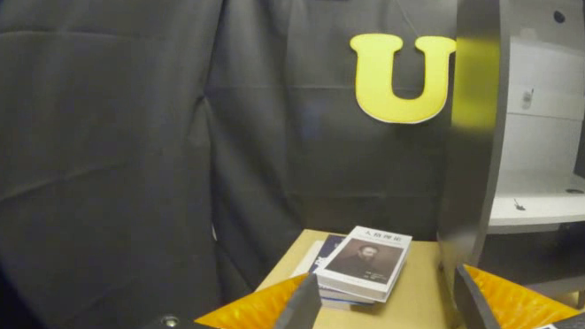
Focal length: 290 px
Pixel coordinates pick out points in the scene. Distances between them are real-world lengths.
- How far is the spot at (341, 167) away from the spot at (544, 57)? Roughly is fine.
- The segment joining the spot at (341, 167) and the spot at (544, 57) has a length of 74 cm.
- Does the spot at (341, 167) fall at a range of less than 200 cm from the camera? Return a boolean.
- true
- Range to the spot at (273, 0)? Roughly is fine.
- The camera depth at the spot at (273, 0) is 89 cm.
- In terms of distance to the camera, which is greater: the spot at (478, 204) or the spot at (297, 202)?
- As for the spot at (478, 204) and the spot at (297, 202), the farther away is the spot at (297, 202).
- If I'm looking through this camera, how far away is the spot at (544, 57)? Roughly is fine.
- From where the picture was taken, the spot at (544, 57) is about 45 cm away.
